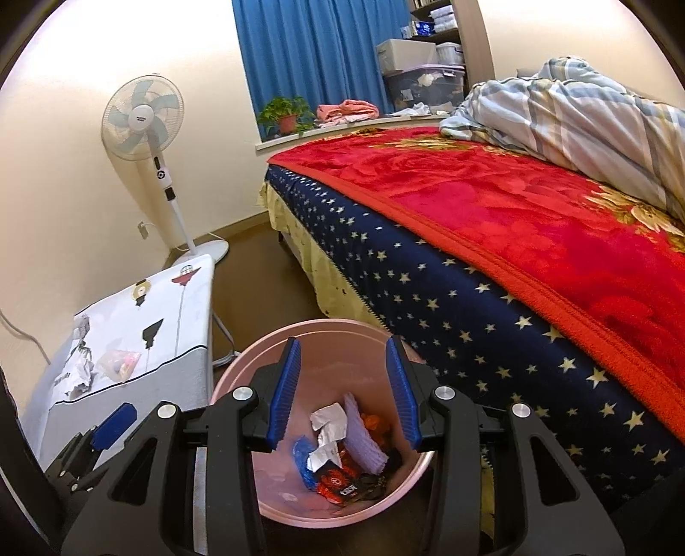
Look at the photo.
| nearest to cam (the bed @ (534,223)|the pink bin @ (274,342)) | The bed. |
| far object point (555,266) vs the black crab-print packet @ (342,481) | The black crab-print packet @ (342,481). |
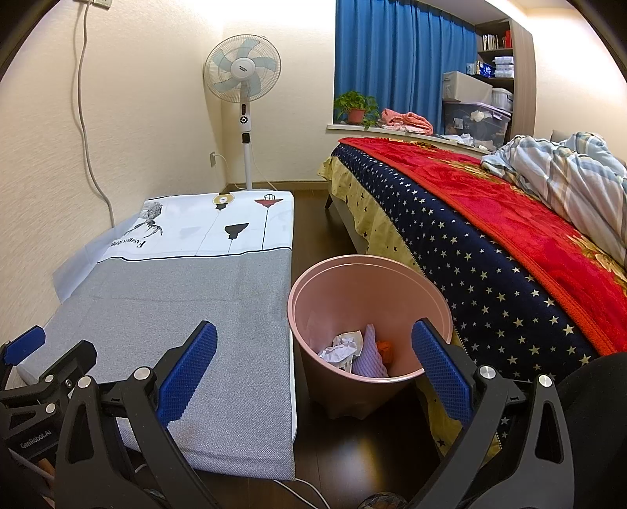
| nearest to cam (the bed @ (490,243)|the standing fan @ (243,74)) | The bed. |
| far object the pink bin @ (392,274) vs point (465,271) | The pink bin @ (392,274). |
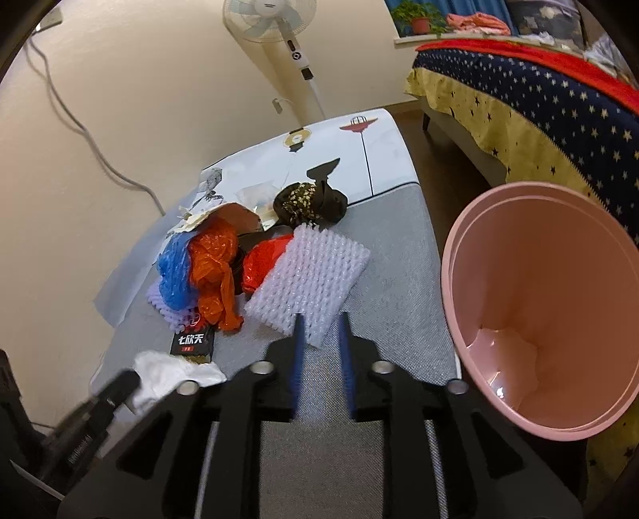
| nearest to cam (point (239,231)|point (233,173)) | Point (239,231). |
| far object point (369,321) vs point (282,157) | Point (282,157). |
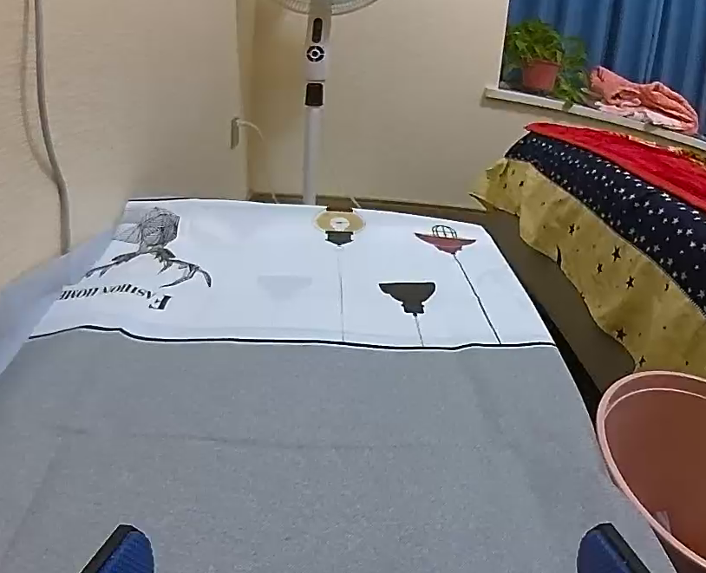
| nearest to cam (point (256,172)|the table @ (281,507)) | The table @ (281,507). |
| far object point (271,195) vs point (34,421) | Point (271,195). |
